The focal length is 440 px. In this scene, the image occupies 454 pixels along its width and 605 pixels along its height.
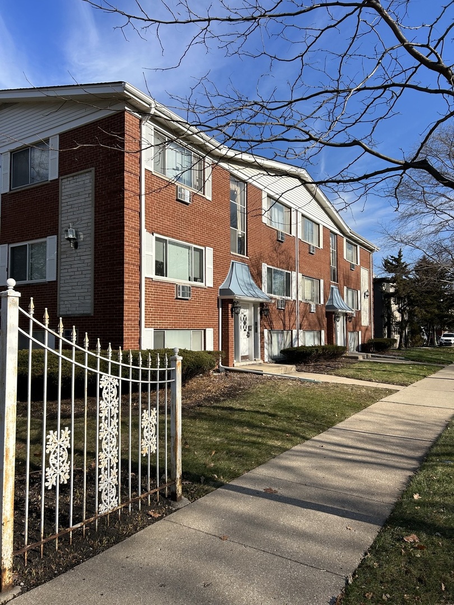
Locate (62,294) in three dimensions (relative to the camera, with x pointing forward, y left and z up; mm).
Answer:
(11961, 4428, 204)

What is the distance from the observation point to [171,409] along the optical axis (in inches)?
180

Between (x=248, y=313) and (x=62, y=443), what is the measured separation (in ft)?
44.3

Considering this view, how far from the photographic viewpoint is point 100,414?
3.80 meters

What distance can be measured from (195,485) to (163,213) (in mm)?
8778

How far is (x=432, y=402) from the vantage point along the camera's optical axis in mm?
10289

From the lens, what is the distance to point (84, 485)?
3.52 metres

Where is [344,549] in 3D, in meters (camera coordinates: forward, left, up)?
(3.44, -0.91, -1.91)

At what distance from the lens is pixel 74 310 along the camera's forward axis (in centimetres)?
1166

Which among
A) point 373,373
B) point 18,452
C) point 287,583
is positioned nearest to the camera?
point 287,583

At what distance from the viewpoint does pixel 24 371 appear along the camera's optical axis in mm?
8961

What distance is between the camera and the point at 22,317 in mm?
11930

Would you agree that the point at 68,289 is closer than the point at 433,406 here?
No

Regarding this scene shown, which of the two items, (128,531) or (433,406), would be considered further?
(433,406)

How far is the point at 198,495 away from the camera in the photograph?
454 centimetres

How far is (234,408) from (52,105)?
1006 centimetres

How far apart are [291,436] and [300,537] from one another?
3231mm

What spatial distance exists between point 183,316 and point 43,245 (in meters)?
4.45

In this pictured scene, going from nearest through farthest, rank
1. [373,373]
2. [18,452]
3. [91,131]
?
[18,452]
[91,131]
[373,373]

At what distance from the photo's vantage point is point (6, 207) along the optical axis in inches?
533

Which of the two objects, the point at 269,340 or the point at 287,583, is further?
the point at 269,340

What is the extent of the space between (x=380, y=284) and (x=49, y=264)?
36.9m

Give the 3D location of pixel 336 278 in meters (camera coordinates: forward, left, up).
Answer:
(25.80, -6.33, 1.38)
